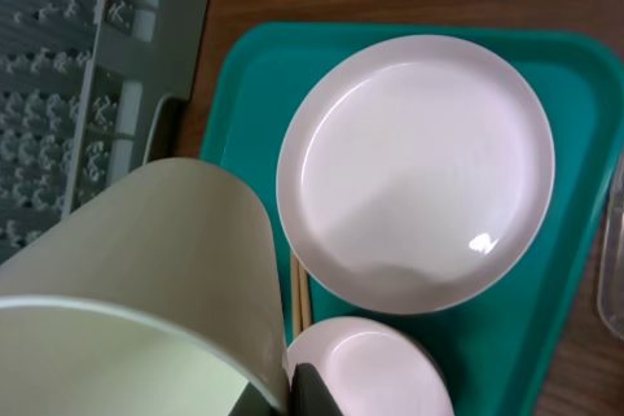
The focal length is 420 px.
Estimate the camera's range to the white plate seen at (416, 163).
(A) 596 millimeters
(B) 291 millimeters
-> B
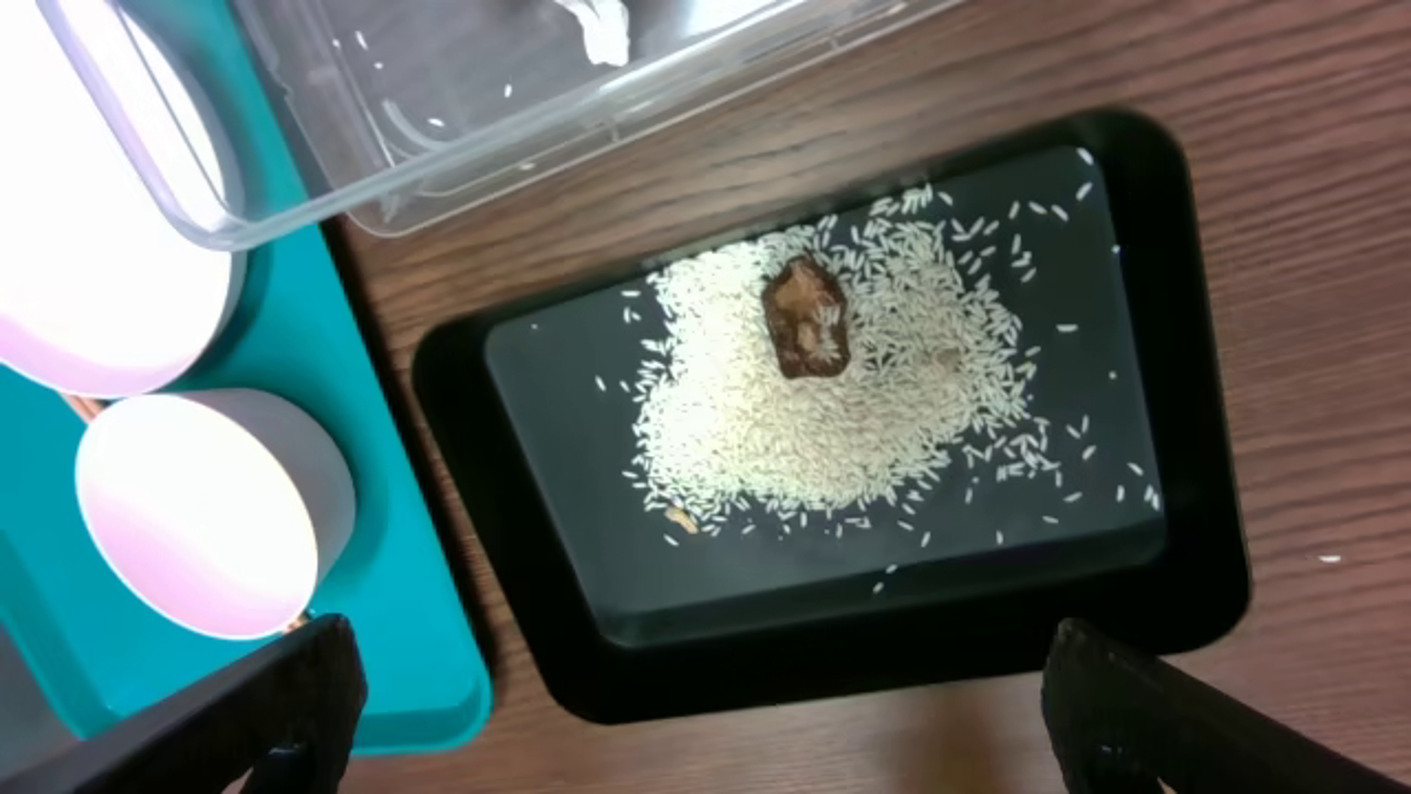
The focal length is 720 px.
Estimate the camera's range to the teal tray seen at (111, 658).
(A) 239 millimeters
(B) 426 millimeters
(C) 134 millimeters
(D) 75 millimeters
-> B
